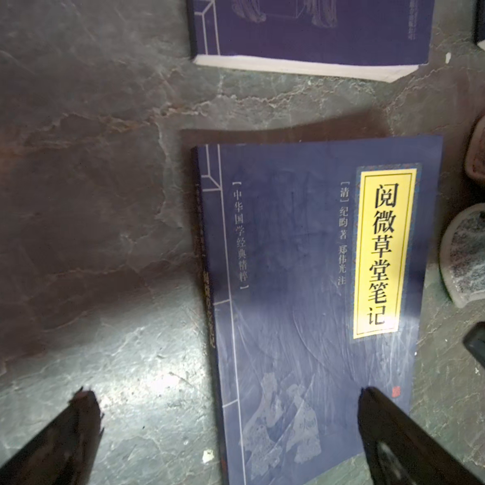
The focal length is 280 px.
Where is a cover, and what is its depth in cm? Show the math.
Location: (307, 299)
Opposite edges: (318, 142), (331, 468)
Span in the image = √((331 − 318)² + (468 − 142)²) = 326 px
Physical span ≈ 19.1 cm
Depth = focal length × physical span / span in the image = 280 × 19.1 / 326 = 16.4 cm
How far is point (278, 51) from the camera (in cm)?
13.2
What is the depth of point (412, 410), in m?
0.219
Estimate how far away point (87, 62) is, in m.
0.111
